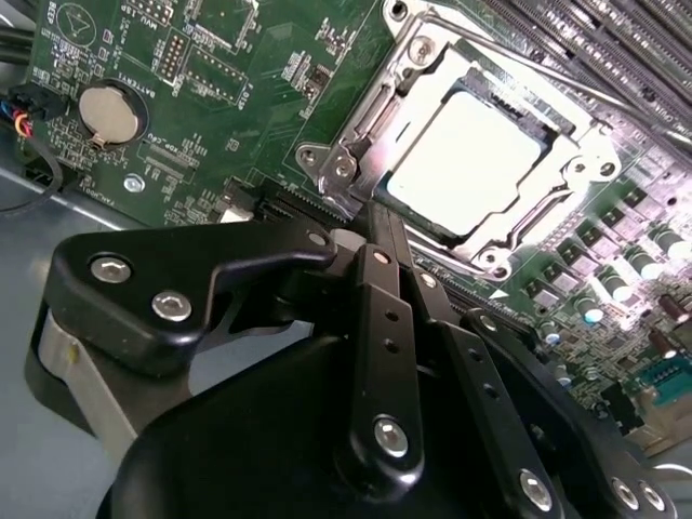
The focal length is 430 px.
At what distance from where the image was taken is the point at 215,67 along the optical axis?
0.142 m

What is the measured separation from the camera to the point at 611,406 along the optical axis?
215 mm

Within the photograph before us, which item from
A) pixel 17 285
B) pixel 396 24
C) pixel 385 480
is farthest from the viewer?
pixel 17 285

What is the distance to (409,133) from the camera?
0.474 ft

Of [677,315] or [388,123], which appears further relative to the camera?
[677,315]

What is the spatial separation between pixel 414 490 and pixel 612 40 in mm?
141

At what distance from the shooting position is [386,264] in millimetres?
116

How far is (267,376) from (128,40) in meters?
0.127

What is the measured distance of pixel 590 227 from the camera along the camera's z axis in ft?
0.556

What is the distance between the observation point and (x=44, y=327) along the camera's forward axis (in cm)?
7.3

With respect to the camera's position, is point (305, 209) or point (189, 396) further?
point (305, 209)

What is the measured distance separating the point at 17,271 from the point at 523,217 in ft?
0.732

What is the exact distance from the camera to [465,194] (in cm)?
15.5

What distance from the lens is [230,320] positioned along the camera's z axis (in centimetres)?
9.8

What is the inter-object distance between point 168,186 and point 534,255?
0.494ft

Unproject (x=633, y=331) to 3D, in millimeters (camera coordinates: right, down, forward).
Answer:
(135, 35, 199)

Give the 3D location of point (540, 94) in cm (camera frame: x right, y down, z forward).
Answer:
(6.5, -5.4, 14.1)

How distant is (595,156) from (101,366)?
0.161 meters

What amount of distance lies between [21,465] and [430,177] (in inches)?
11.96

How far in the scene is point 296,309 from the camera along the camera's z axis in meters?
0.110

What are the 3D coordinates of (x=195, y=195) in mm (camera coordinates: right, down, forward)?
(-59, -24, 169)

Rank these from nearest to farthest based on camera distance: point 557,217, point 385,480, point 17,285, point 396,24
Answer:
point 385,480, point 396,24, point 557,217, point 17,285

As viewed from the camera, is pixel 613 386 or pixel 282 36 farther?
pixel 613 386
